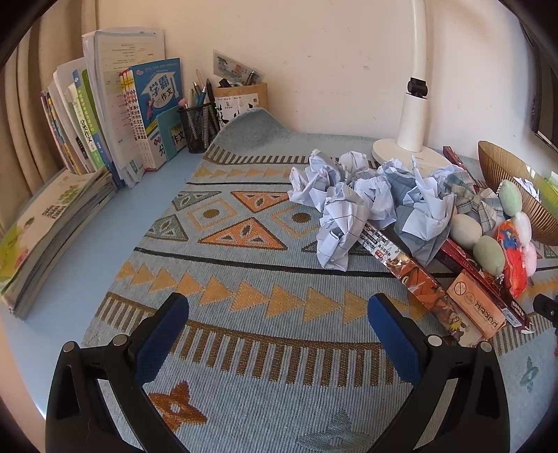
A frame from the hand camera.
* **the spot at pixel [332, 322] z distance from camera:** 0.133 metres.
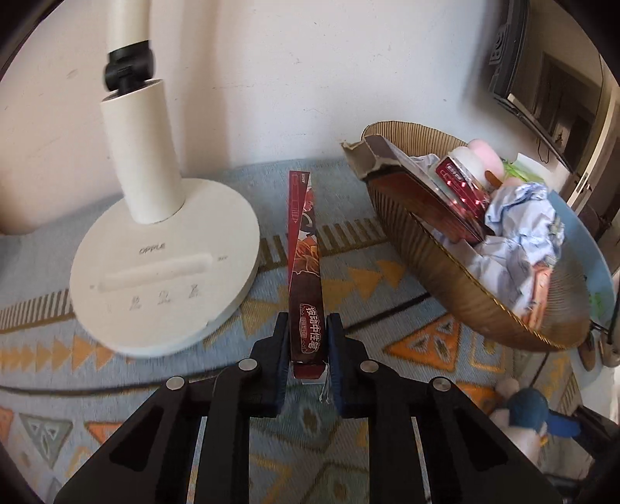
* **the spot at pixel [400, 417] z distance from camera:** 0.052 metres.
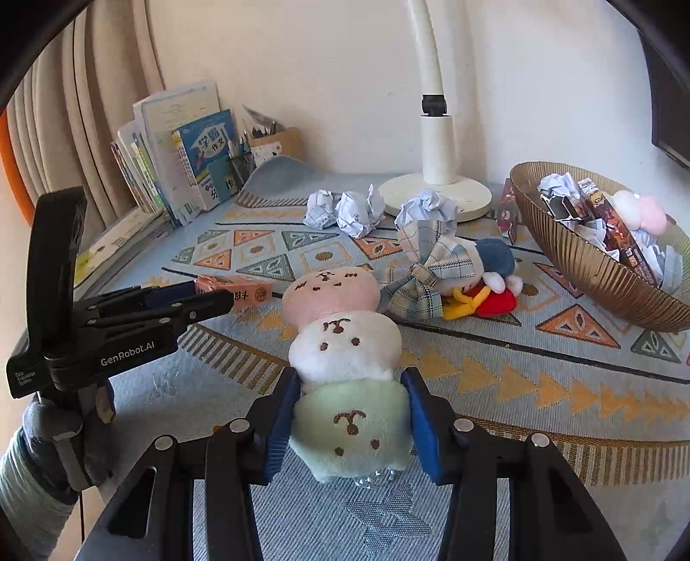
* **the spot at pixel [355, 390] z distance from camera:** 0.100 metres.
